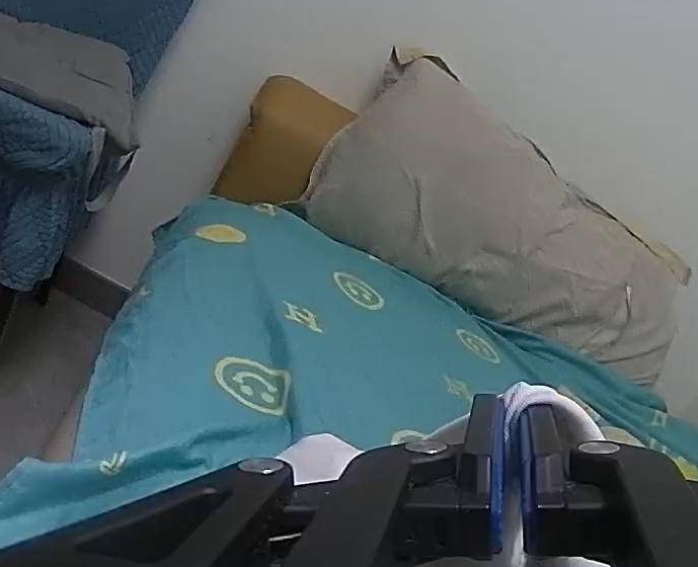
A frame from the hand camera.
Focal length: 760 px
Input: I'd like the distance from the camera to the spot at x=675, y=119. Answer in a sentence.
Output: That's 1.36 m.
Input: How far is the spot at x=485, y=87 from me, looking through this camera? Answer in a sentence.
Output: It's roughly 1.33 m from the lens.
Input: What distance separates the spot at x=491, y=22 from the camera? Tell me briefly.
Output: About 1.29 m.
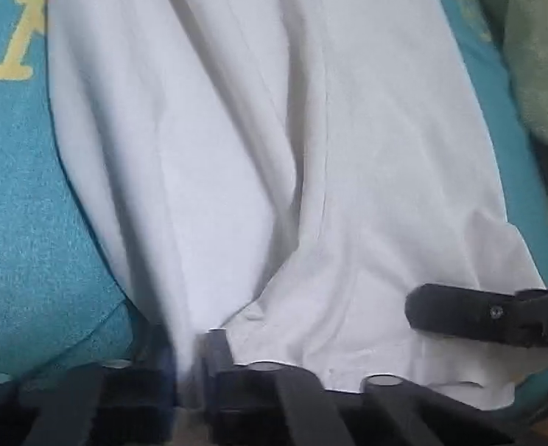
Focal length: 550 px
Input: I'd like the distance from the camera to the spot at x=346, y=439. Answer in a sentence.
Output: That's 0.08 m.
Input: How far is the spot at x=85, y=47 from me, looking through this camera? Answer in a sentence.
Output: It's roughly 0.18 m from the lens.
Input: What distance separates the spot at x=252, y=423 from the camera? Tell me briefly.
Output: About 0.10 m.
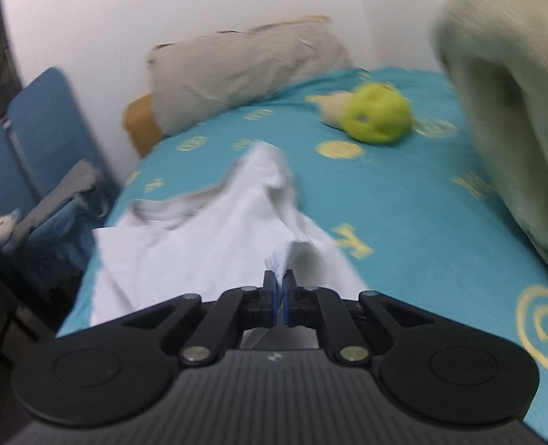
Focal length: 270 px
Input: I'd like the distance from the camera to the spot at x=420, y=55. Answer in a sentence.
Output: That's 0.76 m.
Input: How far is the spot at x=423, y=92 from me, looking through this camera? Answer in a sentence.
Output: It's roughly 0.54 m from the lens.
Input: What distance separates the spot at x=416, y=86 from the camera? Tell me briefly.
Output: About 0.58 m.
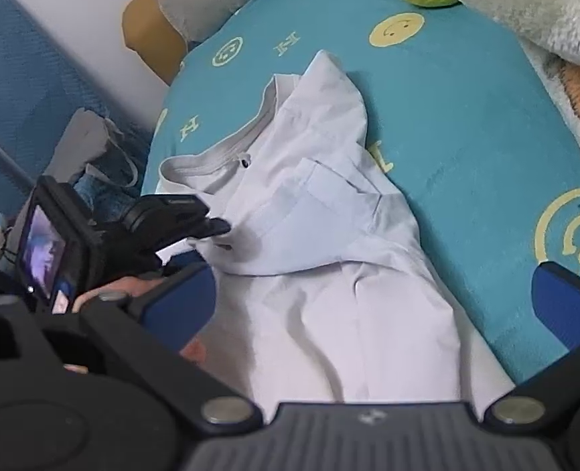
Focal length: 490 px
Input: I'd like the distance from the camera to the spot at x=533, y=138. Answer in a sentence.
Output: That's 0.33 m.
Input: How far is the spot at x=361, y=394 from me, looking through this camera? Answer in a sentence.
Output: It's roughly 0.29 m from the lens.
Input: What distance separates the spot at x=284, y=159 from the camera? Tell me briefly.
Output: About 0.48 m.
